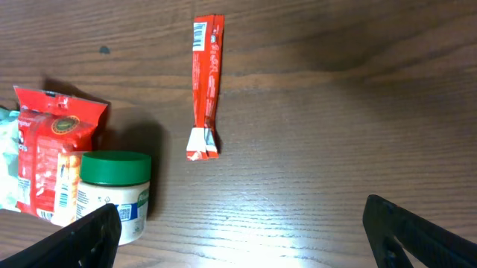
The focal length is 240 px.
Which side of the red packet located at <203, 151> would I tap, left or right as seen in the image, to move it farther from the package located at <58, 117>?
left
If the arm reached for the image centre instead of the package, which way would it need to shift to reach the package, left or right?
left
